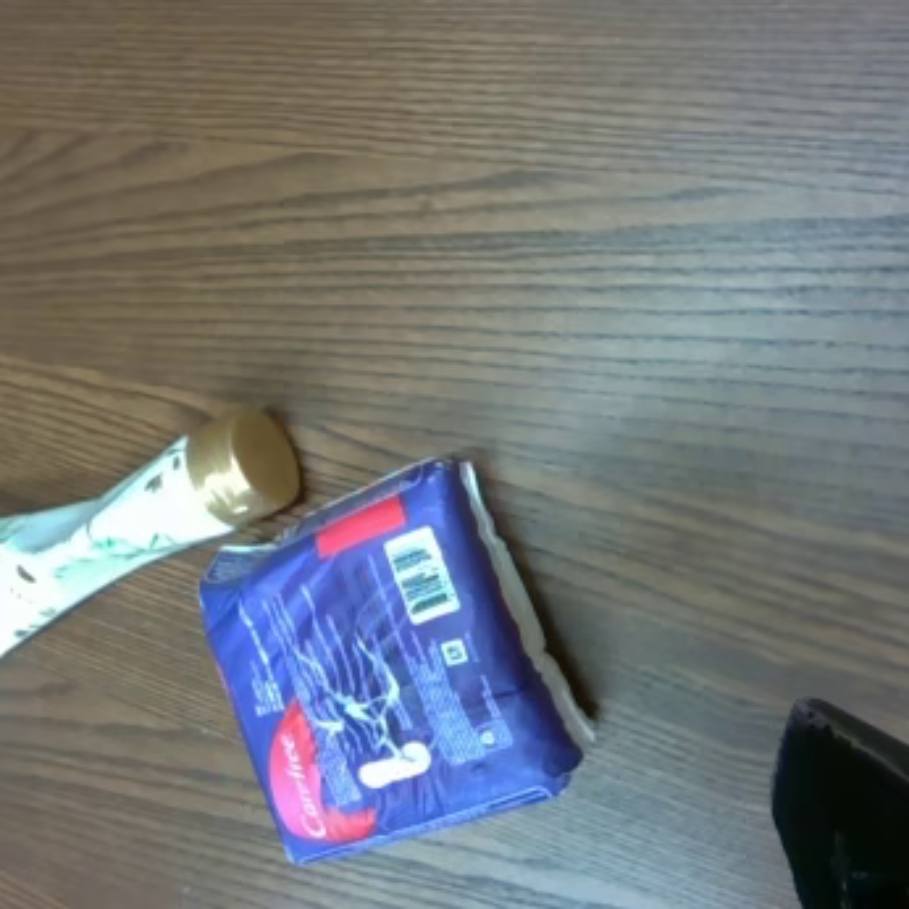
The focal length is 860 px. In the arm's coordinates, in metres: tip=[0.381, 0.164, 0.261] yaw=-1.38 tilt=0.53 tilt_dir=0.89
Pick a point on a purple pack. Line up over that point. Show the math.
Purple pack: at (405, 710)
Where the gripper would land: (593, 500)
Gap right in the image ≈ -0.060 m
Gap up in the image ≈ -0.076 m
Image right, in the arm's axes = (cos(yaw), sin(yaw)) = (cos(-1.38), sin(-1.38)) = (0.190, -0.982)
Image up, in the arm's axes = (-sin(yaw), cos(yaw)) = (0.982, 0.190)
Move = gap right × image right + gap up × image up = -0.060 × (0.190, -0.982) + (-0.076) × (0.982, 0.190) = (-0.086, 0.044) m
Goal = tip + move = (0.381, 0.164) + (-0.086, 0.044) = (0.295, 0.208) m
Length of the move = √((-0.086)² + 0.044²) = 0.097 m
Lined up before the move (within 0.02 m)? 0.097 ≥ 0.02, so no
